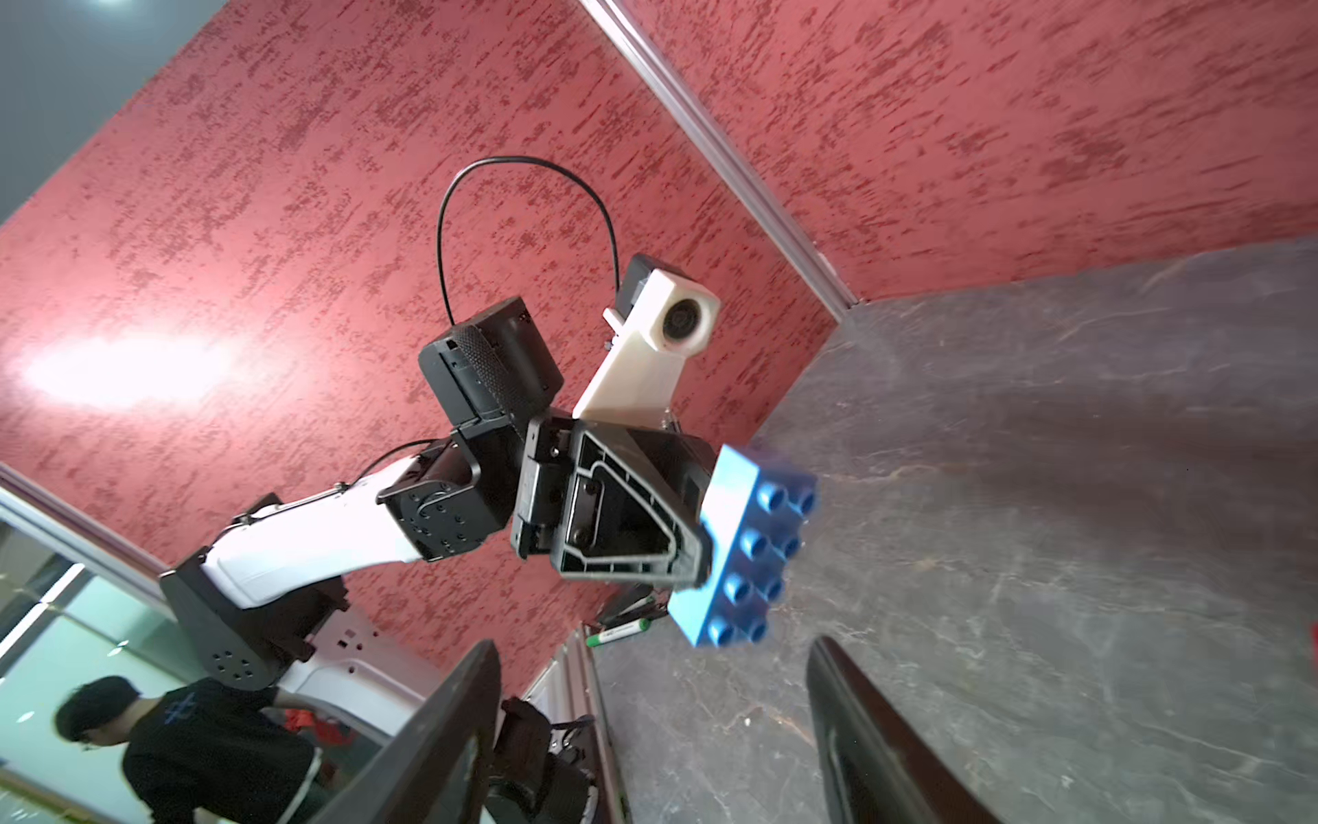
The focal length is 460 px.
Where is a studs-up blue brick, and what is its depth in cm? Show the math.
Pixel: (762, 493)
Edges: (707, 645), (774, 459)
Span in the image = √((774 - 707)² + (645 - 459)²) = 198 px
Actual span ≈ 6.4 cm
Depth = focal length × actual span / span in the image = 460 × 6.4 / 198 = 14.9 cm
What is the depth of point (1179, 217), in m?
0.406
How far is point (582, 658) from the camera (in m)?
0.740
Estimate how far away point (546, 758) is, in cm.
48.7
